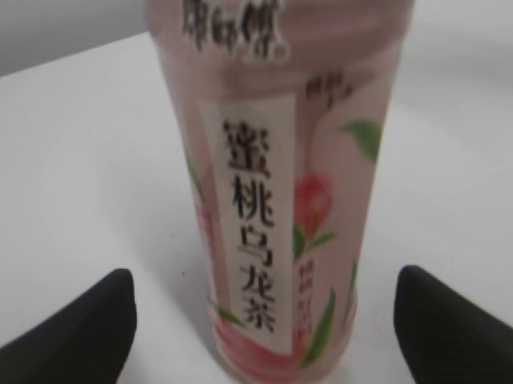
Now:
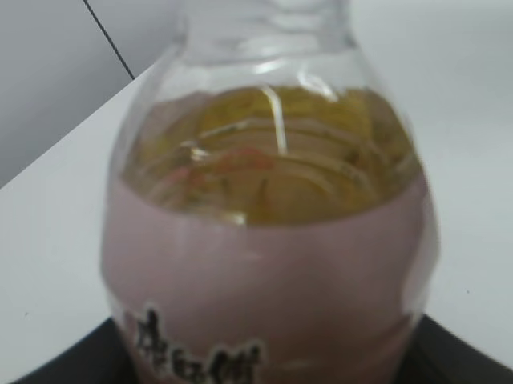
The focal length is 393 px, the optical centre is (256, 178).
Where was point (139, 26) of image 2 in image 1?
out of view
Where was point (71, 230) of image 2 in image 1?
[83, 120]
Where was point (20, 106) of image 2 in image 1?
[69, 14]
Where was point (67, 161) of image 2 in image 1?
[98, 68]
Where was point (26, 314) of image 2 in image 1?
[15, 170]
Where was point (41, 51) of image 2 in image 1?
out of view
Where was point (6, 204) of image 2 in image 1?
[26, 84]
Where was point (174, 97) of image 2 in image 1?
hidden
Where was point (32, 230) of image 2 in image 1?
[45, 110]
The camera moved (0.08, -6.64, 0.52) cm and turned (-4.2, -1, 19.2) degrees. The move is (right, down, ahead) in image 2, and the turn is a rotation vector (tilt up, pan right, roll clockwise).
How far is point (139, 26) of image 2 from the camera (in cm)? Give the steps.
Same point in image 1: out of view, so can't triangulate
Depth ≈ 56.6 cm
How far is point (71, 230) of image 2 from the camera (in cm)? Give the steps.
Same point in image 1: (83, 120)
Lens distortion: small
Corrected for the turn = (83, 120) rotated by (4.2, 1, -19.2) degrees = (75, 151)
Disparity in y = 151 − 230 = -79 px
Pixels from centre = 151 − 178 = -27 px
Depth = (focal length × move down − pixels from centre × move ahead) ÷ disparity = (393 × (-6.64) − (-27) × 0.52) ÷ (-79) = (-2609.52 − (-14.04)) ÷ (-79) = -2595.48 ÷ (-79) = 32.9 cm
